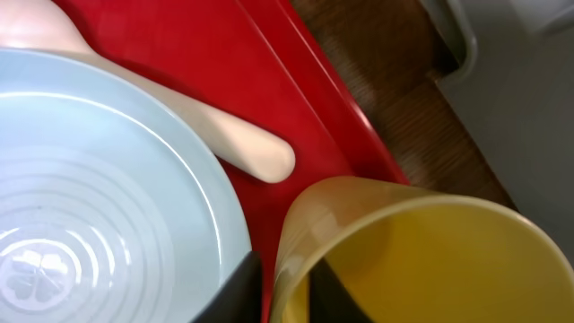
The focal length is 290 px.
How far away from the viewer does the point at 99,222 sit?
128 mm

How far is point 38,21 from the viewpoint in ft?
0.390

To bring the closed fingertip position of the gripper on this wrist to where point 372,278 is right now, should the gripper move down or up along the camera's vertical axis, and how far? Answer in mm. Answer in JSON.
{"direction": "down", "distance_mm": 20}

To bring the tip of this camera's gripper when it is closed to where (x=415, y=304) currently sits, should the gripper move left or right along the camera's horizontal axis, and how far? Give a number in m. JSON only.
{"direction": "right", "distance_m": 0.052}

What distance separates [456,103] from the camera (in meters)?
0.159

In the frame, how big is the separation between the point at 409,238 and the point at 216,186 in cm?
8.5

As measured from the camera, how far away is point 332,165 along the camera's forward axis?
15.1 centimetres

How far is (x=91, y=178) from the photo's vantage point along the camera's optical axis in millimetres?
127

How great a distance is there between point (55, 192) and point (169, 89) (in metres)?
0.066

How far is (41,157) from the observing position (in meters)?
0.123

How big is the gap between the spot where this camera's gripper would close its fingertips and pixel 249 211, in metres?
0.052

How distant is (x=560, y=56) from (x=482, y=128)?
0.053 m

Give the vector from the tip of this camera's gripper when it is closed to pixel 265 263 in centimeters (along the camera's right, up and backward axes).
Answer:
(-1.0, -1.6, -4.9)

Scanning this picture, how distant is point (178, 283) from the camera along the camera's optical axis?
13.3 centimetres

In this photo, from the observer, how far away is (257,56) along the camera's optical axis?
0.470 feet

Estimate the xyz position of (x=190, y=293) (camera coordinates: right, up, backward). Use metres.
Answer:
(-0.045, -0.061, -0.134)

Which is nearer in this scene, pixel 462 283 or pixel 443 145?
pixel 462 283

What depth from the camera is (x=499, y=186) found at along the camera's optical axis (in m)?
0.171

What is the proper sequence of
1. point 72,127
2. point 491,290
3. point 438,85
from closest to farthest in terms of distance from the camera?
point 491,290 → point 72,127 → point 438,85

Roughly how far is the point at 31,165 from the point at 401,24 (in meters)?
0.192

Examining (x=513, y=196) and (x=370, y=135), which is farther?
(x=513, y=196)

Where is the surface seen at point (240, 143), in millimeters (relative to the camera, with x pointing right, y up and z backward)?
(-22, 9, -135)

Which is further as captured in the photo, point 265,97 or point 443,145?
point 443,145

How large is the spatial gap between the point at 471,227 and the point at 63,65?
16.2 centimetres

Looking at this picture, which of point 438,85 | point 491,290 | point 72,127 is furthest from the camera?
point 438,85

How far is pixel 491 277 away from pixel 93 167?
0.158 m

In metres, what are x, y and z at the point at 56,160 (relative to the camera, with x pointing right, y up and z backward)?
(-0.100, 0.001, -0.124)
